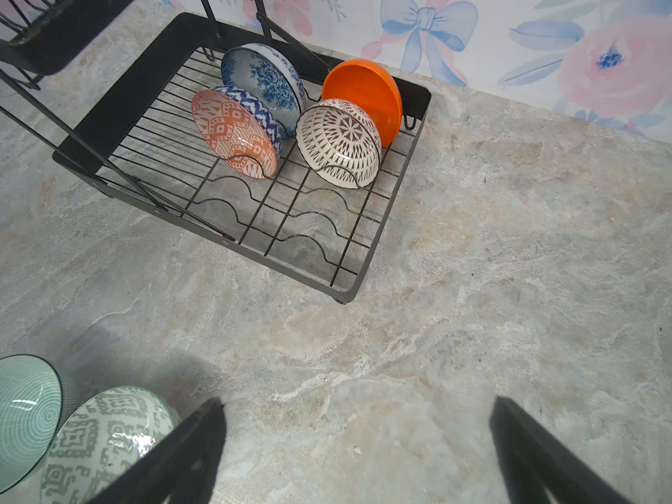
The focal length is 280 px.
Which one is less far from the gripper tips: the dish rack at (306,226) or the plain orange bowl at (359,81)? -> The dish rack.
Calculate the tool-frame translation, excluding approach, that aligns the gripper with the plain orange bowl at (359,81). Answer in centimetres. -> 0.5 centimetres right; 10.8 centimetres up.
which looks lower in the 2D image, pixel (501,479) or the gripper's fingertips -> Pixel (501,479).
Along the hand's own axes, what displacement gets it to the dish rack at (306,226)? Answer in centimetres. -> 6.8 centimetres left; 5.8 centimetres down; 30.0 centimetres forward.
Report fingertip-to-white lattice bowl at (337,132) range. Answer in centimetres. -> 35.1 centimetres.
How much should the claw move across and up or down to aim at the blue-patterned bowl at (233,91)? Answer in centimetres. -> 13.4 centimetres left; 9.5 centimetres up.
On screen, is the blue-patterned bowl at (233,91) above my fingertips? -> Yes.
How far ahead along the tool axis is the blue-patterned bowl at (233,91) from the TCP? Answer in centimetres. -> 29.3 centimetres.
